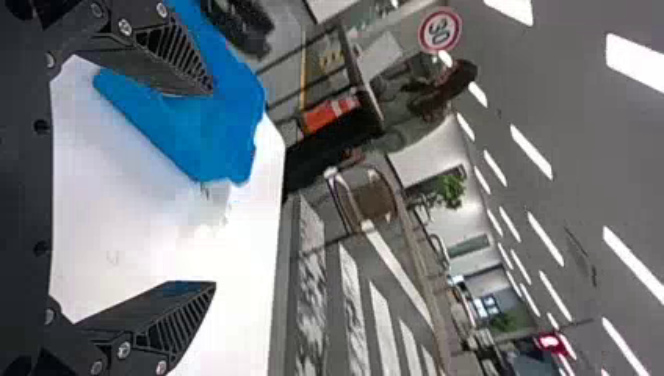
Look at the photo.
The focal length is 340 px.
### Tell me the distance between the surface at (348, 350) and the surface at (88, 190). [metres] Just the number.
2.59

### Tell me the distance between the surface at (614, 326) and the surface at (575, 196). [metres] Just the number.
1.78

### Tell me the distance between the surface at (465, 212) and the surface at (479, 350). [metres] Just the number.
2.48

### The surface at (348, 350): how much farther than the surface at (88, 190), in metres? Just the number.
2.25

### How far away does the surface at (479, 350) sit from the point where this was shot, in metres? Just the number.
5.90

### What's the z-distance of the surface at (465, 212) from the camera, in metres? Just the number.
6.69

